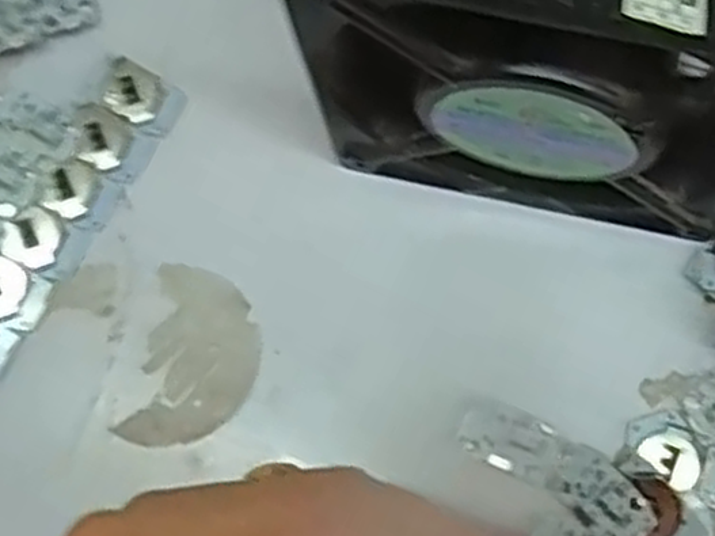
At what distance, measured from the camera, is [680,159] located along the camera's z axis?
0.940 ft

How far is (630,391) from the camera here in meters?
0.296

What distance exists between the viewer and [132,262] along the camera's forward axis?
12.73 inches

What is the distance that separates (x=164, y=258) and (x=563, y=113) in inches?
5.50

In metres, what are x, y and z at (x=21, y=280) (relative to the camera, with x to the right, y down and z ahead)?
(-0.101, 0.003, 0.320)

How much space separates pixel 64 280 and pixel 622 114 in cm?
18.0

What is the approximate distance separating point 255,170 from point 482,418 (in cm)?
10.7

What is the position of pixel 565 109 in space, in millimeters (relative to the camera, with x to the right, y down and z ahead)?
(51, -39, 242)

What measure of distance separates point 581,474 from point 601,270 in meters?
0.061

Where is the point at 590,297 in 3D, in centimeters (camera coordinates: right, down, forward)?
(7.1, 0.9, 30.0)

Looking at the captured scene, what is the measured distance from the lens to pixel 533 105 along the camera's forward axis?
243 mm

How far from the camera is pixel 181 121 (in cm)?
33.4

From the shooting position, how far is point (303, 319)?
314mm

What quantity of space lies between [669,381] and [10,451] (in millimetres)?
198

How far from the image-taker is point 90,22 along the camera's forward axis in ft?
1.128

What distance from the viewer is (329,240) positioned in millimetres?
319

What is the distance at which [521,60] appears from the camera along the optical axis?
23.2 cm

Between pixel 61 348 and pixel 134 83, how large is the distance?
0.086 meters
